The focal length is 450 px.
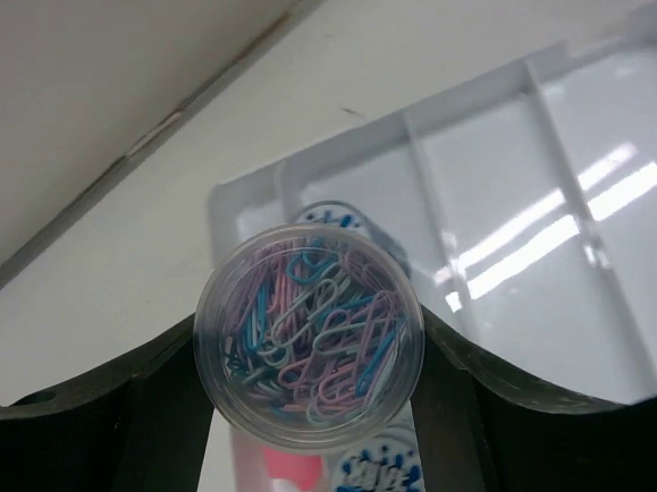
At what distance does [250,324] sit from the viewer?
0.12 m

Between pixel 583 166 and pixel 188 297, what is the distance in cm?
31.8

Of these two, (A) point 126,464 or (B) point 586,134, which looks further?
(B) point 586,134

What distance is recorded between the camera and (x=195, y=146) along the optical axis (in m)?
0.44

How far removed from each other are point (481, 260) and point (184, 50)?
1.104ft

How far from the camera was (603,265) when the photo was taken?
255 mm

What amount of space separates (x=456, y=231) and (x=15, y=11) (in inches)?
14.58

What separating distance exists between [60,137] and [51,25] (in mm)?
116

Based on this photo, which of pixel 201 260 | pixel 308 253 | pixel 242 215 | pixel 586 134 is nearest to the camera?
pixel 308 253

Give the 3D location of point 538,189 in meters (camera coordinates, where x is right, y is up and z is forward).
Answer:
(0.132, 0.035, 0.281)

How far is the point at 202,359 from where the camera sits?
0.10 meters

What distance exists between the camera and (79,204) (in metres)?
0.50

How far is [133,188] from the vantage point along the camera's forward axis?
466mm

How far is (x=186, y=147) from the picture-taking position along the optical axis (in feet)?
1.46

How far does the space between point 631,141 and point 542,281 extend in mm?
98

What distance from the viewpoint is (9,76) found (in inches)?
14.91

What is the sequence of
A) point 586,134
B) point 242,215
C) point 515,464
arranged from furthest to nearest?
point 242,215 > point 586,134 > point 515,464

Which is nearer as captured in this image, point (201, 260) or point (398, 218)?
point (398, 218)

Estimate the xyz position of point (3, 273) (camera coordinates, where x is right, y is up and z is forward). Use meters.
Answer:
(-0.393, -0.034, 0.537)

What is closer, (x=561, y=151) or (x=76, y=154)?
(x=561, y=151)

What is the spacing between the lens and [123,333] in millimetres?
418

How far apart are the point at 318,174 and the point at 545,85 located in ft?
0.55

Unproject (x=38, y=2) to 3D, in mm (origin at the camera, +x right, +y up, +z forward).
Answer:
(-224, 188, 346)
